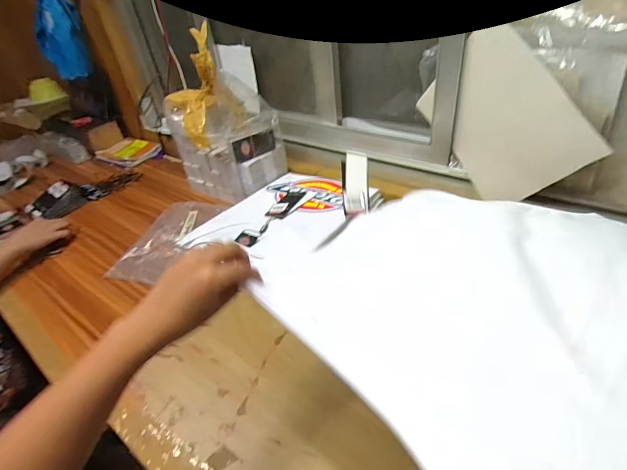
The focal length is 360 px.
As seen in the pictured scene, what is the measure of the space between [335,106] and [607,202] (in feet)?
1.822

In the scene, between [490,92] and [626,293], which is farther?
[490,92]

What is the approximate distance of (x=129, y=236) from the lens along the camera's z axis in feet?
2.962

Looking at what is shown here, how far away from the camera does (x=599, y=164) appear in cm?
55.8

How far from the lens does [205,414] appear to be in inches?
19.13

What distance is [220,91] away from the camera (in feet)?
2.558

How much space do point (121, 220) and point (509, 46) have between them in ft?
3.022

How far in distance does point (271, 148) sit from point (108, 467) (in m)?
1.118

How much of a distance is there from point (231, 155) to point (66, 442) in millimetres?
642

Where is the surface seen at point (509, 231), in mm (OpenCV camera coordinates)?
(245, -5, 447)

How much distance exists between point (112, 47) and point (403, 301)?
127.8cm

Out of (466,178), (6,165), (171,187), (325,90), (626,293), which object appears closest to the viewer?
(626,293)

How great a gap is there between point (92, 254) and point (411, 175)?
769mm

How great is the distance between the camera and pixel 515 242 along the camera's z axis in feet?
1.404

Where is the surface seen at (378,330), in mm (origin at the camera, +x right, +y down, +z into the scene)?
(62, 92, 345)

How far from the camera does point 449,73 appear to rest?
2.088 feet

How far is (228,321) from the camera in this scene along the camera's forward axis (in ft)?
2.046

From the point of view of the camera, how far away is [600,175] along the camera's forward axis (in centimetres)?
56.6

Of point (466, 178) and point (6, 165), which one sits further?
point (6, 165)

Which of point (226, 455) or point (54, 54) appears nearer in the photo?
point (226, 455)

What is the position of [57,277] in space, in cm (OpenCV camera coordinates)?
(-58.2, 9.7, 81.5)

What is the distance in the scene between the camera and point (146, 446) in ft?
1.521

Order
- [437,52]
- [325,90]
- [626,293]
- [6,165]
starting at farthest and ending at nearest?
[6,165] → [325,90] → [437,52] → [626,293]
